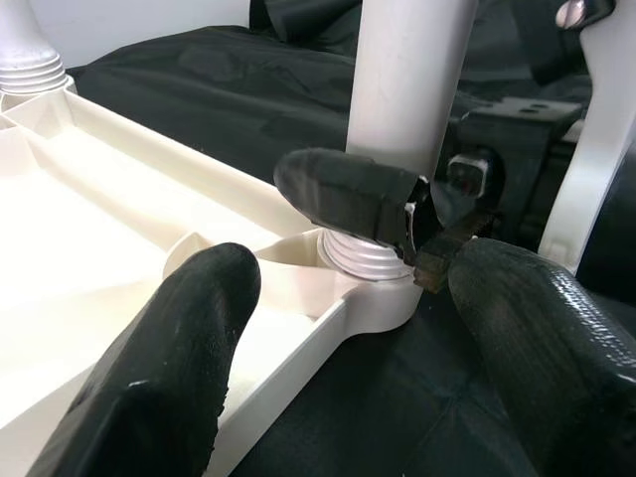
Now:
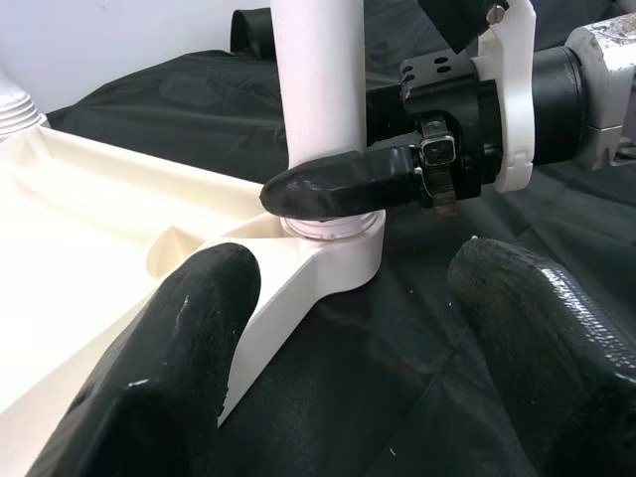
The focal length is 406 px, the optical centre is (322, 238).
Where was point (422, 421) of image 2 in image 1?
[437, 446]
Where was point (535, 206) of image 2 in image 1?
hidden
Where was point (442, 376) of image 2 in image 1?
[458, 402]
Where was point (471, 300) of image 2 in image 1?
on the gripper
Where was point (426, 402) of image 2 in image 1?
[441, 428]
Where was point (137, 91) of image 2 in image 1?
[157, 60]
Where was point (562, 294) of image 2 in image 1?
on the gripper
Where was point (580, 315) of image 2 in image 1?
on the gripper
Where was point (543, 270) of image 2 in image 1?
on the gripper
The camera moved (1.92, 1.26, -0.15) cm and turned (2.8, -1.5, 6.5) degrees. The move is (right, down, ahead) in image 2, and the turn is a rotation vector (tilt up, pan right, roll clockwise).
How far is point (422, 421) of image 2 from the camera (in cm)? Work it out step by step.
Match in image 1: (437, 446)
Lens distortion: small
Corrected for the turn = (437, 446) rotated by (-2.8, 1.5, -6.5) degrees = (477, 458)
Shift in x = 477 - 422 = 55 px
Pixels from centre = 477 - 322 = 155 px
Depth = (focal length * move right - pixels from centre * move ahead) / shift = (406 * 1.92 - 155 * (-0.15)) / 55 = (779.52 - (-23.25)) / 55 = 802.77 / 55 = 14.6 cm
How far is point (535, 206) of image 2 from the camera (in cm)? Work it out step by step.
Match in image 1: hidden, so can't triangulate
Depth by eye ≈ 23.8 cm
